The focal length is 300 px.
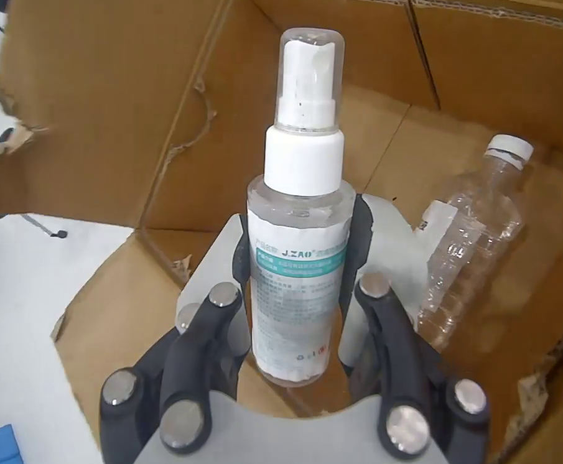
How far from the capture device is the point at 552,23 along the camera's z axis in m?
0.108

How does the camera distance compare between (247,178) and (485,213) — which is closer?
(485,213)

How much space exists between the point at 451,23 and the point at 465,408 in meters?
0.178

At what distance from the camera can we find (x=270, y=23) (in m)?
0.260

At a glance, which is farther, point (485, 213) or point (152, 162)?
point (152, 162)

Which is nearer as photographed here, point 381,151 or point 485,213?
point 485,213

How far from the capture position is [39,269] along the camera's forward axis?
2.341m

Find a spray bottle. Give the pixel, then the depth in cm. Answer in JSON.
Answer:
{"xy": [303, 153], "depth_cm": 8.8}

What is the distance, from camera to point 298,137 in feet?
0.284

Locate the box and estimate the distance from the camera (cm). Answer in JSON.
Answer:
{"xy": [505, 48], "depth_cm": 13.9}

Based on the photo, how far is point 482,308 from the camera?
244mm

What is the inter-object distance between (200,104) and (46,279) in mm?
2649

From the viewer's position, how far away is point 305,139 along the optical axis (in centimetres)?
8.7

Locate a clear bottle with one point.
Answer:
(474, 253)

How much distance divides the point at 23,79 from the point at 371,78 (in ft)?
0.887

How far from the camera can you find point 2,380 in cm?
260.7

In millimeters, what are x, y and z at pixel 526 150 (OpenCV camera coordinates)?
(174, -58, 194)

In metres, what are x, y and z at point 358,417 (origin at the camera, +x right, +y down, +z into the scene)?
(0.015, 0.038, 0.061)

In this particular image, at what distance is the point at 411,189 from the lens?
28.4cm

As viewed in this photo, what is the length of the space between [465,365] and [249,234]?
25.1 centimetres
